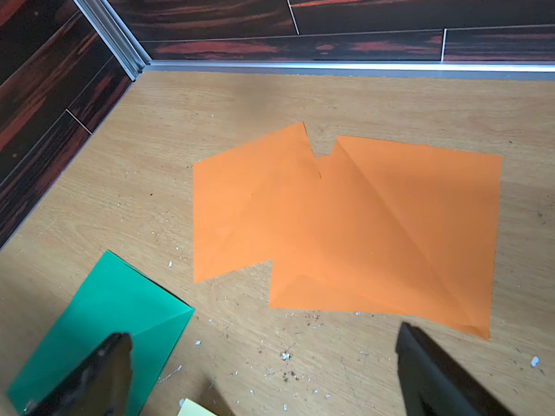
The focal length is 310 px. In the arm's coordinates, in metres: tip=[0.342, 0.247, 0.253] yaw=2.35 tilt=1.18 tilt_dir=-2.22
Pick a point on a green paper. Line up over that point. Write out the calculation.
Green paper: pixel (119, 302)
Going straight down, the gripper lands at: (349, 412)
Error right in the image ≈ -0.281 m
Error up in the image ≈ 0.115 m
Image right, in the arm's axes = (cos(yaw), sin(yaw)) = (cos(2.35), sin(2.35)) = (-0.703, 0.711)
Image up, in the arm's axes = (-sin(yaw), cos(yaw)) = (-0.711, -0.703)
Move = error right * image right + error up * image up = -0.281 * (-0.703, 0.711) + 0.115 * (-0.711, -0.703) = (0.116, -0.281) m
Goal = tip + move = (0.342, 0.247) + (0.116, -0.281) = (0.458, -0.034) m
Length of the move = sqrt(0.116^2 + (-0.281)^2) = 0.304 m
Lined up before moving (within 0.02 m)? 0.304 >= 0.02, so no
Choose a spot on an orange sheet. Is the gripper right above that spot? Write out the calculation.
Orange sheet: pixel (373, 220)
Going straight down, the gripper lands at: (349, 412)
Error right in the image ≈ 0.057 m
Error up in the image ≈ 0.166 m
Image right, in the arm's axes = (cos(yaw), sin(yaw)) = (cos(2.35), sin(2.35)) = (-0.703, 0.711)
Image up, in the arm's axes = (-sin(yaw), cos(yaw)) = (-0.711, -0.703)
Move = error right * image right + error up * image up = 0.057 * (-0.703, 0.711) + 0.166 * (-0.711, -0.703) = (-0.158, -0.076) m
Goal = tip + move = (0.342, 0.247) + (-0.158, -0.076) = (0.184, 0.171) m
Length of the move = sqrt((-0.158)^2 + (-0.076)^2) = 0.175 m
Lined up (within 0.02 m)? 0.175 >= 0.02, so no
